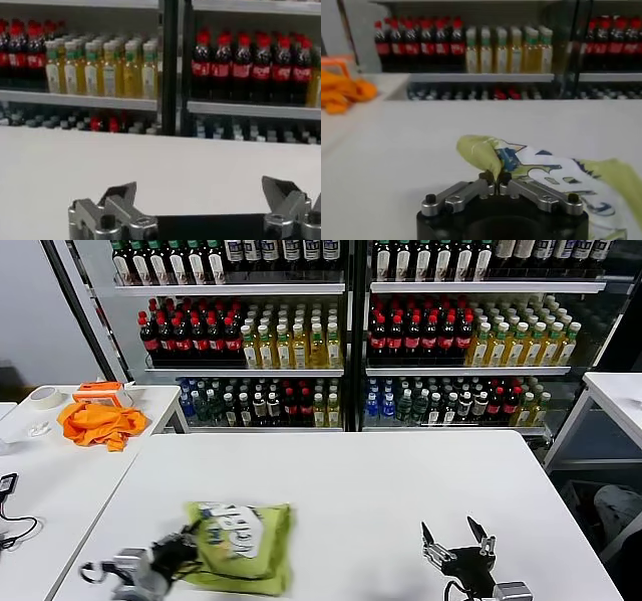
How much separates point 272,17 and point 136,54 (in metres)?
0.599

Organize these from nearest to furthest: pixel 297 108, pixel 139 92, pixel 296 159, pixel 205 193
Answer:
pixel 205 193 < pixel 296 159 < pixel 297 108 < pixel 139 92

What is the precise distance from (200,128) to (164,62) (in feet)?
1.248

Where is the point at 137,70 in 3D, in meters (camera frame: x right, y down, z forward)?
(-0.078, -0.181, 1.163)

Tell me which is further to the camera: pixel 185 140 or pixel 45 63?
pixel 45 63

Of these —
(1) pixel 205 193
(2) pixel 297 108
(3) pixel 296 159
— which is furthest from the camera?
(2) pixel 297 108

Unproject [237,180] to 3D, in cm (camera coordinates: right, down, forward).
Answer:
(12.3, 9.7, 49.5)

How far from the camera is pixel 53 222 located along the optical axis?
0.410 meters

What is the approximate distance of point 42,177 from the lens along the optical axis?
0.510m

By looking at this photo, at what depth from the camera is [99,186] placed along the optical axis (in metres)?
0.486

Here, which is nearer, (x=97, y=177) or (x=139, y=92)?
(x=97, y=177)

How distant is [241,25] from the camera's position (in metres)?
1.313

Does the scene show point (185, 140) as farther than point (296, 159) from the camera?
Yes

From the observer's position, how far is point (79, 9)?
142.2cm

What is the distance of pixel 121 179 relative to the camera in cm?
50.4

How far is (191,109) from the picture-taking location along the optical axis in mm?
1120

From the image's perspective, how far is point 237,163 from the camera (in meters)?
0.547

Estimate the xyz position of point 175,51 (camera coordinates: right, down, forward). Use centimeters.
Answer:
(5.0, -22.0, 101.1)

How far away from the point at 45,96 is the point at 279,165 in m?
0.944

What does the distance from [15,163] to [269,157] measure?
443 millimetres

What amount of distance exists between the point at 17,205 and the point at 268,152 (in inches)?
16.72

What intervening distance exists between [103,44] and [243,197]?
88.9cm

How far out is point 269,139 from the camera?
3.896 ft
